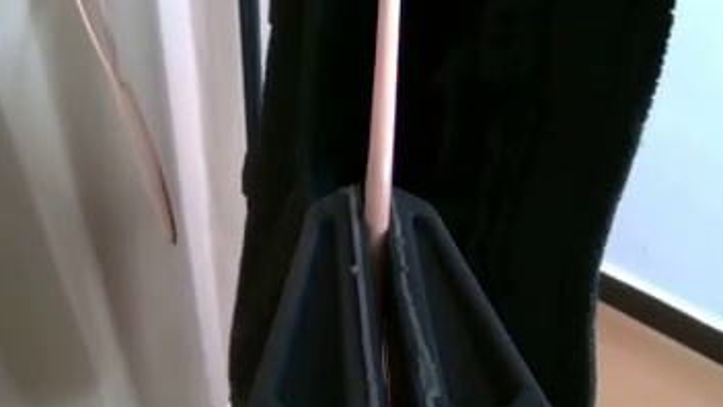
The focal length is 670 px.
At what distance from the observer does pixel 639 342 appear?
1607 mm

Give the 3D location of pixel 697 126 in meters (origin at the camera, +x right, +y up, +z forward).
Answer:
(0.656, 0.150, 1.359)

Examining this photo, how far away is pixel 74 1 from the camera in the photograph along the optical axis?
71.8 cm

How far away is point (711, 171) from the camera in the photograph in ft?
4.535

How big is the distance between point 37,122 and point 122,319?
353 millimetres

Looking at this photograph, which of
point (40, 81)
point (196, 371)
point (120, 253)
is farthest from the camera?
point (196, 371)

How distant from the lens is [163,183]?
2.963 ft

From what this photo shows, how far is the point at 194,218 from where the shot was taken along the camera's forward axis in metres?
0.974

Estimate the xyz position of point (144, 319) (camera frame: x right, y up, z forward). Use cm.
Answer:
(-33.6, -18.0, 100.5)

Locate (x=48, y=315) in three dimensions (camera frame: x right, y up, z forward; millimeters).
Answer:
(-417, -149, 853)

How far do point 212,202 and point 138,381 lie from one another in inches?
13.21

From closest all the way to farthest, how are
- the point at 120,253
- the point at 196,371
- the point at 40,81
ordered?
the point at 40,81 < the point at 120,253 < the point at 196,371

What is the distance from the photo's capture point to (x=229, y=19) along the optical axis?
882 mm

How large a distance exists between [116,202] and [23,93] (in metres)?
0.201

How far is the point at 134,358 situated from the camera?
103.3 centimetres

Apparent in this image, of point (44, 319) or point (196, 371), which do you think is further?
point (196, 371)

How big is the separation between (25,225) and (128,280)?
0.654ft

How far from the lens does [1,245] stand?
75.8 centimetres

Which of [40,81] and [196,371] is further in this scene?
[196,371]

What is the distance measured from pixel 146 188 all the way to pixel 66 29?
24.5cm

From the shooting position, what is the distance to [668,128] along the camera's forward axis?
1.397m

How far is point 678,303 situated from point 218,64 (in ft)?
3.945
